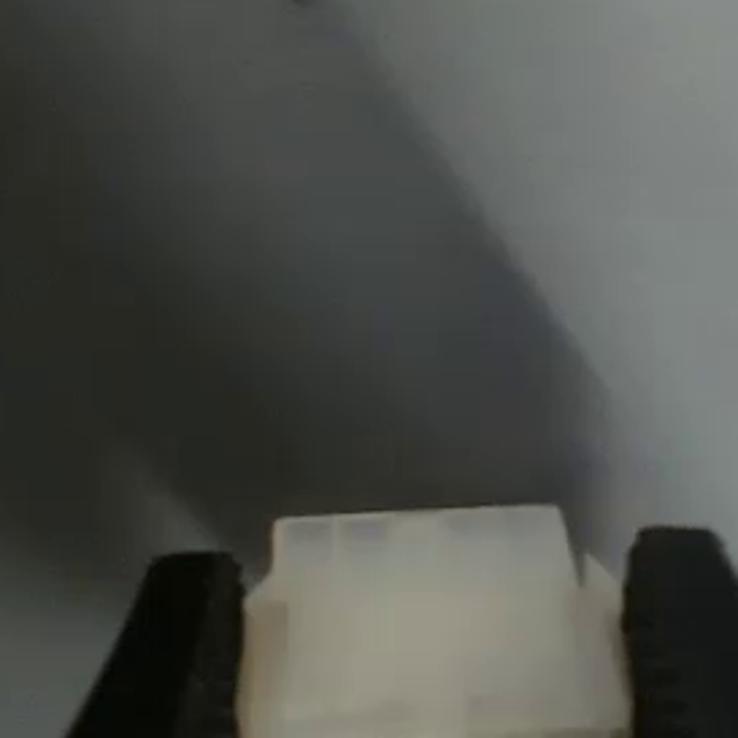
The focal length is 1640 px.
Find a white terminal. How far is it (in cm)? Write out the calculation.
Pixel: (433, 690)
Edge pixels: (238, 691), (624, 671)
Size in pixels = sqrt((624 - 238)^2 + (691 - 671)^2) = 387 px
True size ≈ 2.6 cm
Distance from the camera = focal length * true size / size in pixels = 1640 * 2.6 / 387 = 11.0 cm
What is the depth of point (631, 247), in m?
0.128
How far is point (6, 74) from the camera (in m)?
0.121
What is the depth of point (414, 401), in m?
0.133
